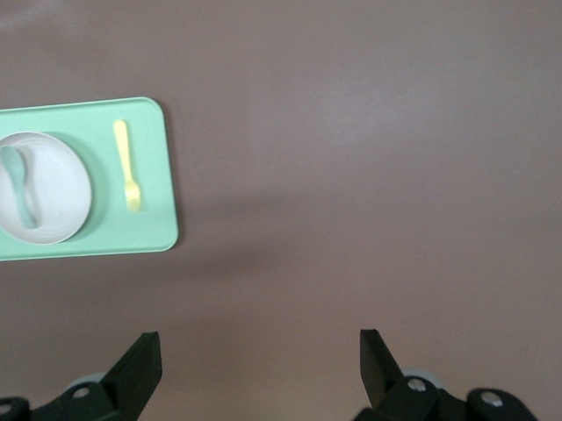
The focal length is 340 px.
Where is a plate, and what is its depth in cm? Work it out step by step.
Location: (59, 189)
Edges: (45, 133), (45, 244)
Size in the image = 244 - 133 = 111 px
Real size ~ 19.7 cm
Depth = focal length * real size / size in the image = 340 * 19.7 / 111 = 60.3 cm
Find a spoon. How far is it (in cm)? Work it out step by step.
Location: (14, 164)
Edges: (7, 145), (35, 227)
Size in the image = sqrt((35 - 7)**2 + (227 - 145)**2) = 87 px
Real size ~ 14.8 cm
Depth = focal length * real size / size in the image = 340 * 14.8 / 87 = 57.8 cm
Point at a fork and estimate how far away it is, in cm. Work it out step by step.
Location: (119, 126)
Edges: (120, 119), (135, 212)
Size in the image = sqrt((135 - 120)**2 + (212 - 119)**2) = 94 px
Real size ~ 16.1 cm
Depth = focal length * real size / size in the image = 340 * 16.1 / 94 = 58.2 cm
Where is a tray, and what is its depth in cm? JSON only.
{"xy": [111, 230], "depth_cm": 61.1}
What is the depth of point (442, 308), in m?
0.604
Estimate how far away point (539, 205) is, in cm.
56.2
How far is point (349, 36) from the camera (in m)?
0.534
